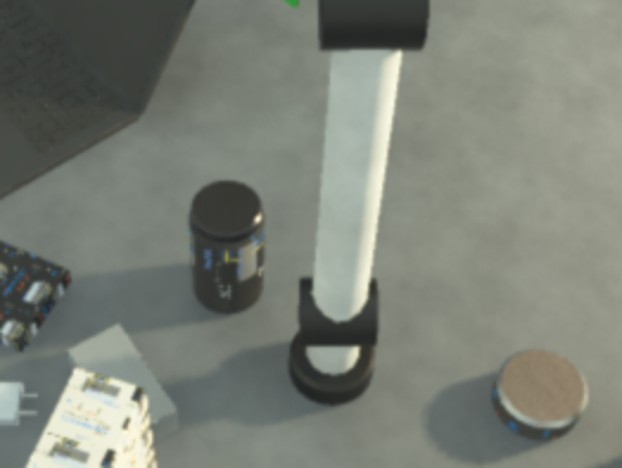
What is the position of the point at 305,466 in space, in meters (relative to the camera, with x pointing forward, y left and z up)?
(1.117, 0.006, -0.218)

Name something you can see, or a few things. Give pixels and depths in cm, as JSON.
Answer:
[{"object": "jar", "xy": [226, 245], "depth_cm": 111.4}, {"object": "can", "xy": [540, 395], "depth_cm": 113.5}]

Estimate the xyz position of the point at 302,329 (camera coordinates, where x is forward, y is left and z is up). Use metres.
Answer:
(1.063, 0.008, -0.084)

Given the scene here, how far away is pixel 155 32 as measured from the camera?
51.94 inches

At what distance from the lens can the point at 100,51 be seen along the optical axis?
4.519 ft

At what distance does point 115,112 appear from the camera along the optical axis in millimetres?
1350

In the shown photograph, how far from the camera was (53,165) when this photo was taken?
130.5 centimetres

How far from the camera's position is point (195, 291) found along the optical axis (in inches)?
47.38

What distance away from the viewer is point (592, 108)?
4.595 feet

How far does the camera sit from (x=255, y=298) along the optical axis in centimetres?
120.6

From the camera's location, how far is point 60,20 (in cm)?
141.6
